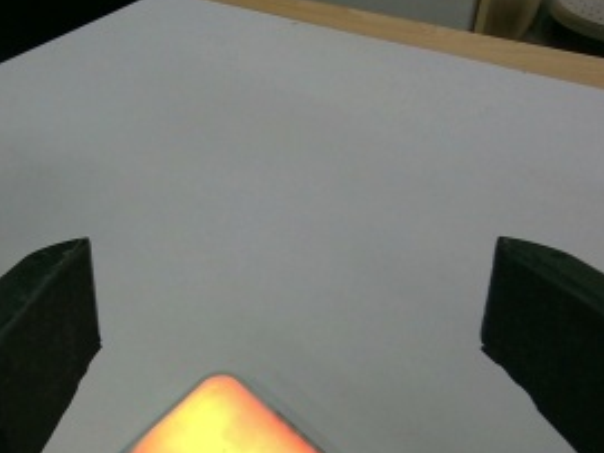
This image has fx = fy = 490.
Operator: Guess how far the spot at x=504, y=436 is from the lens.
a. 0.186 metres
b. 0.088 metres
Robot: a
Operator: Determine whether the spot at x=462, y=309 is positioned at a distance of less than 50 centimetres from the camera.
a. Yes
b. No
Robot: a
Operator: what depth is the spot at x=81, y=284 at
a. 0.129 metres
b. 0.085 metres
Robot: b
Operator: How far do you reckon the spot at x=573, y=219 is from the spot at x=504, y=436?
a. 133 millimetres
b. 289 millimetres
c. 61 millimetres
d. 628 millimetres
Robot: a
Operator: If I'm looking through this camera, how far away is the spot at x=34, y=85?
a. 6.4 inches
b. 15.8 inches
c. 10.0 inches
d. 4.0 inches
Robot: b
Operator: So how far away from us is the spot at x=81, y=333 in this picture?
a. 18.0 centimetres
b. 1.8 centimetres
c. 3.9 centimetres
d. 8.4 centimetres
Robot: d
